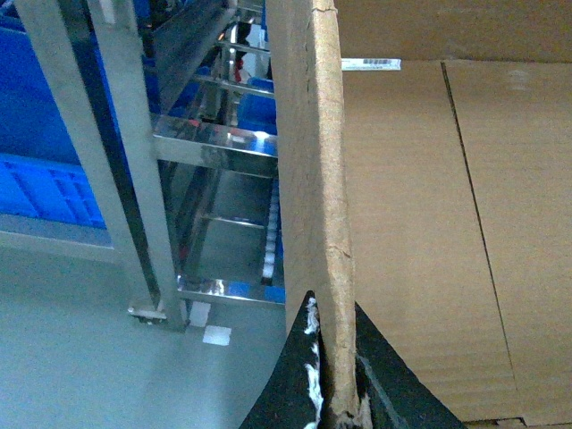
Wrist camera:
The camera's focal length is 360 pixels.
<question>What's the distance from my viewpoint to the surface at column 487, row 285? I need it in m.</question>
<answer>0.265</answer>
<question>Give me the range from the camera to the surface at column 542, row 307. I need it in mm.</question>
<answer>264</answer>
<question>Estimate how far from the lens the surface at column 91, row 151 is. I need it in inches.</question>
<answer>16.3</answer>
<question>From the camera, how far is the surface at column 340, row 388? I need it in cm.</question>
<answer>7.0</answer>
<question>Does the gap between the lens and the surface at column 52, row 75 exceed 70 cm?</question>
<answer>No</answer>
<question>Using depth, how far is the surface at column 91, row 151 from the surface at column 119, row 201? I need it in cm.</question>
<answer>9.4</answer>
